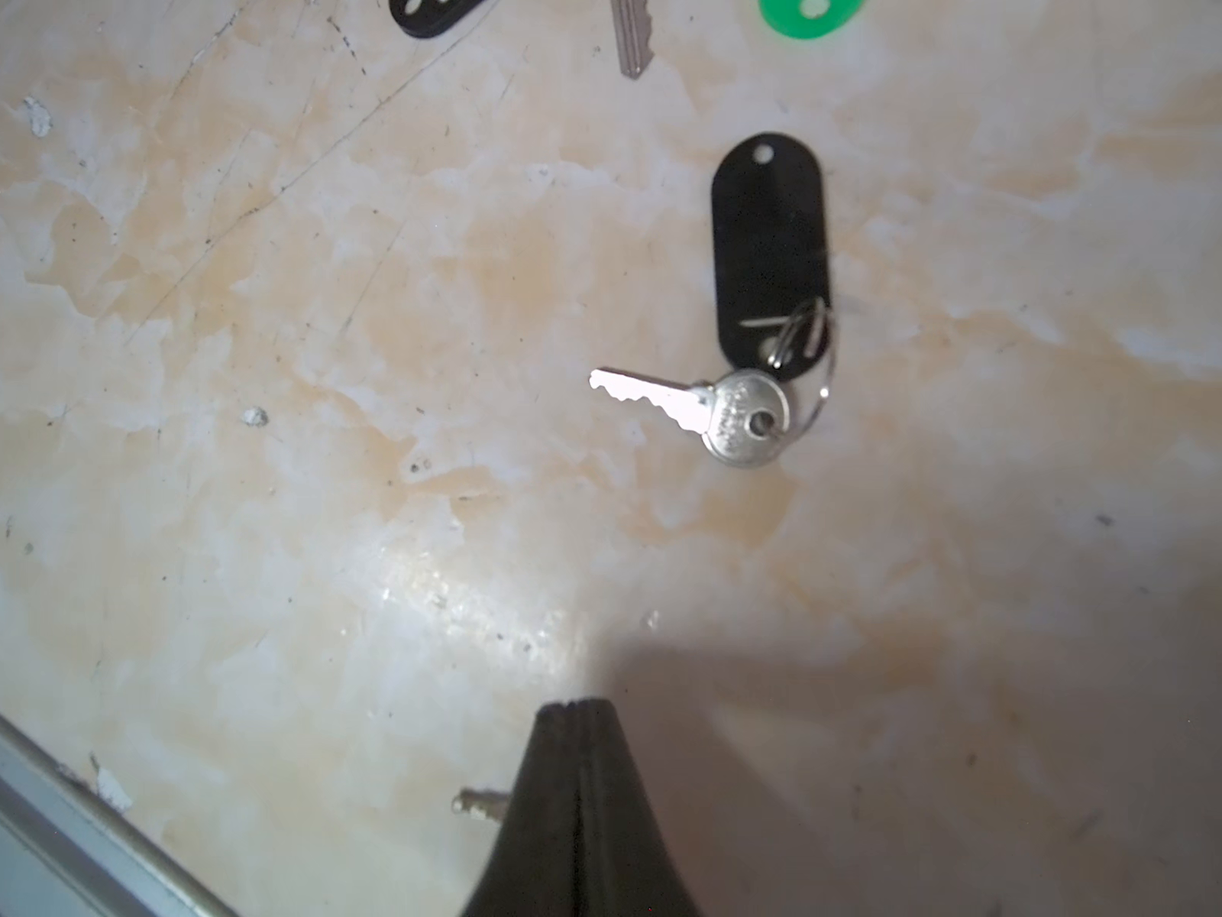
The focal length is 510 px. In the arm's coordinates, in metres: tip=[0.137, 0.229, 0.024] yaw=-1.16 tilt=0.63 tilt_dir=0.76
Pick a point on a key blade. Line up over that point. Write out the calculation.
Key blade: at (480, 802)
Spot straight below the gripper: (592, 712)
Error right in the image ≈ -0.026 m
Error up in the image ≈ -0.020 m
Image right, in the arm's axes = (cos(yaw), sin(yaw)) = (cos(-1.16), sin(-1.16)) = (0.399, -0.917)
Image up, in the arm's axes = (-sin(yaw), cos(yaw)) = (0.917, 0.399)
Move = error right * image right + error up * image up = -0.026 * (0.399, -0.917) + (-0.020) * (0.917, 0.399) = (-0.029, 0.016) m
Target = tip + move = (0.137, 0.229) + (-0.029, 0.016) = (0.108, 0.245) m
Length of the move = sqrt((-0.029)^2 + 0.016^2) = 0.033 m
Lined up before moving (within 0.02 m)? 0.033 >= 0.02, so no
